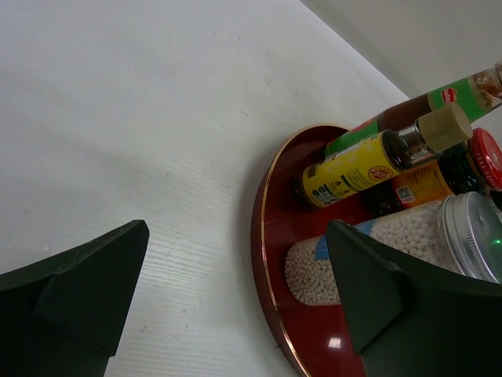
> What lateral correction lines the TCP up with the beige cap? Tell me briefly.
For the beige cap: 5.5 inches right.
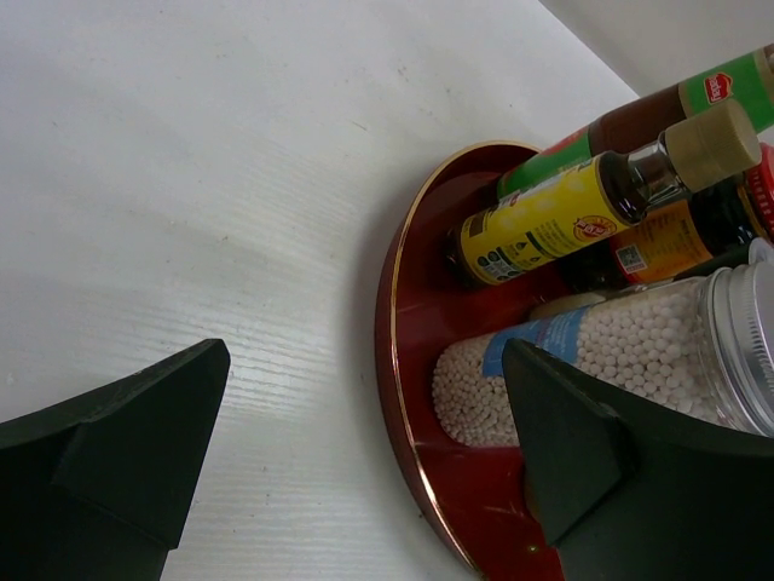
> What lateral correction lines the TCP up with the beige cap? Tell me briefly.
For the beige cap: 5.2 inches right.
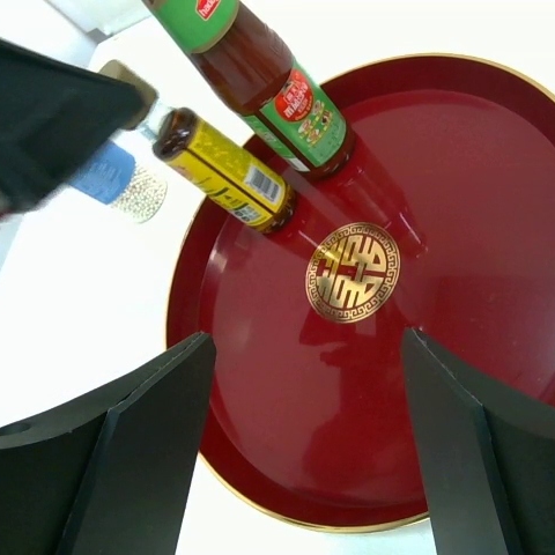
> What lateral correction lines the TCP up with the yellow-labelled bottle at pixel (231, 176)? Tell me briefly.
For the yellow-labelled bottle at pixel (231, 176): 2.1 inches left.
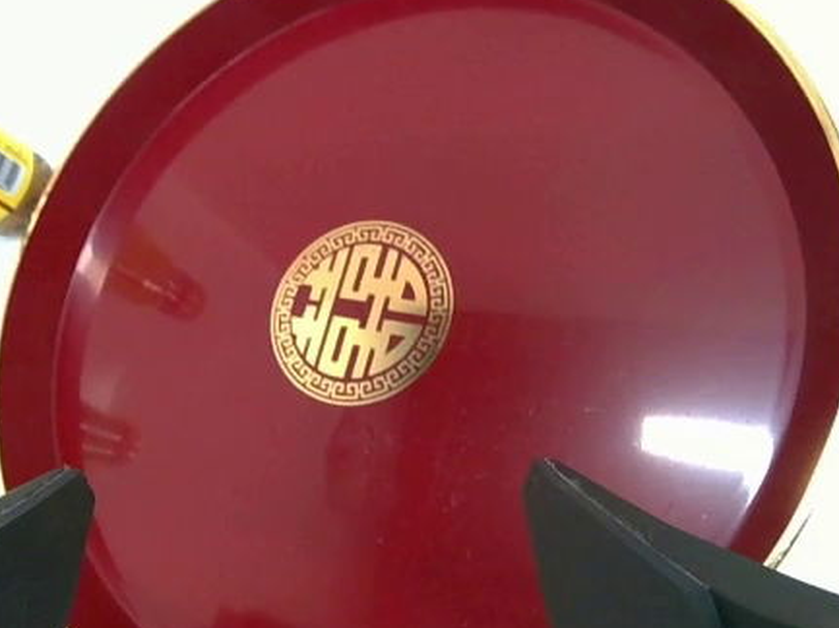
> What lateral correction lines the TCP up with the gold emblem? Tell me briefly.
For the gold emblem: 0.7 inches right.
